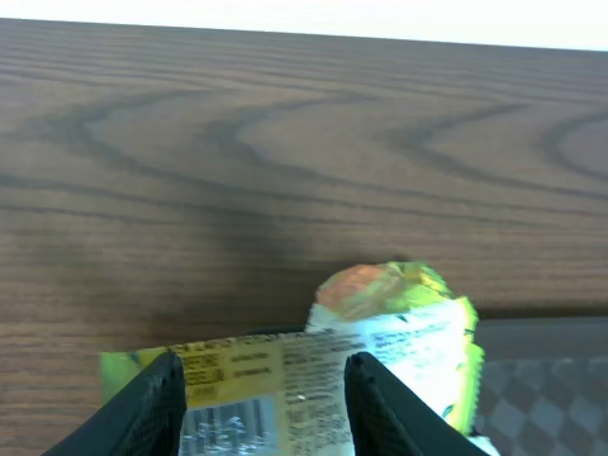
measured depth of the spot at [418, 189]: 23.7 centimeters.
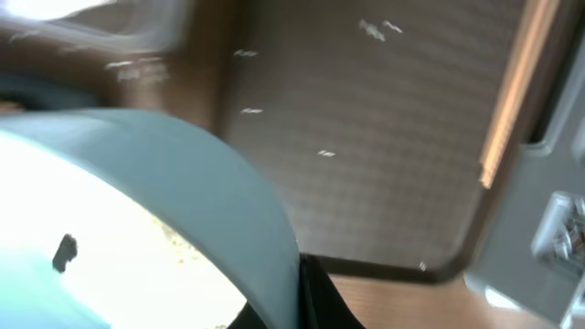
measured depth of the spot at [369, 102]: 27.0 centimeters.
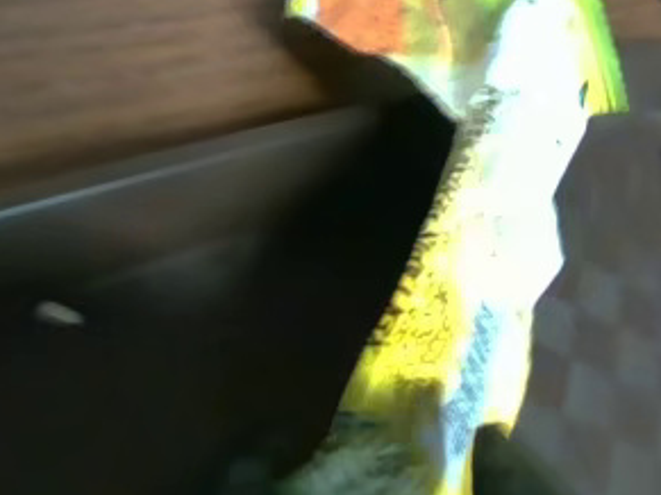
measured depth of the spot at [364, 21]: 14.7 centimeters.
